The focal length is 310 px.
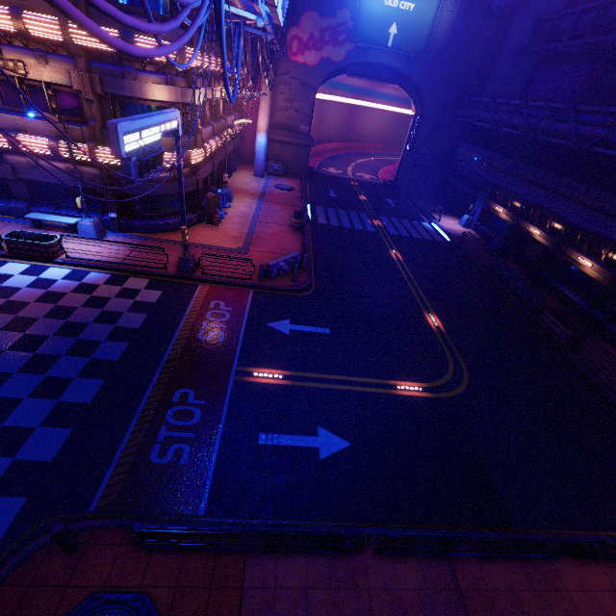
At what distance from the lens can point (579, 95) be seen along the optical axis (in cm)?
2511

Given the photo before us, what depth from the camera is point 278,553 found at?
715 cm

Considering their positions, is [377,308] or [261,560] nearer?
[261,560]

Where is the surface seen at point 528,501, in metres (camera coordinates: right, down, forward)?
(6.69, 5.87, 9.33)

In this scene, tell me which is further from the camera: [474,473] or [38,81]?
[38,81]

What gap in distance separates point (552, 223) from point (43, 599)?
30120mm

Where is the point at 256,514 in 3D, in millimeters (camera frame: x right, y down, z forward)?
(-1320, 5292, 7895)

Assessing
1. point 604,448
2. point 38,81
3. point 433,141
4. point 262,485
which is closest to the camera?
point 262,485

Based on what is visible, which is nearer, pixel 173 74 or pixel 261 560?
pixel 261 560

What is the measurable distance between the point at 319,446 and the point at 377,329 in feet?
23.1

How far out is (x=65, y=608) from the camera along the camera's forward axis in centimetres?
593

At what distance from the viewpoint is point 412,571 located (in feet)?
24.0

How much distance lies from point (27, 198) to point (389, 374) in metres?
22.0

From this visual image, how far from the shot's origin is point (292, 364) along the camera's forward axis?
12.3 metres

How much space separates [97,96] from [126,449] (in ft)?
53.5

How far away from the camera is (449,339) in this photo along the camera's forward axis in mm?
15422

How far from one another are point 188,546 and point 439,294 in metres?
17.5

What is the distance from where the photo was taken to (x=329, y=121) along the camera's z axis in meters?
54.1

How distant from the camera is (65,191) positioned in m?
17.8

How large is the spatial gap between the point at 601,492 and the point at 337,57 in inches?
1501

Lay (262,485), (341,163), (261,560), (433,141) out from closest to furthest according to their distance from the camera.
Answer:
1. (261,560)
2. (262,485)
3. (433,141)
4. (341,163)

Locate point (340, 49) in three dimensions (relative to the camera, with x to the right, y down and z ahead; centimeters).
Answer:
(320, -2568, 3061)

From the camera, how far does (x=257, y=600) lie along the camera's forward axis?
646 centimetres
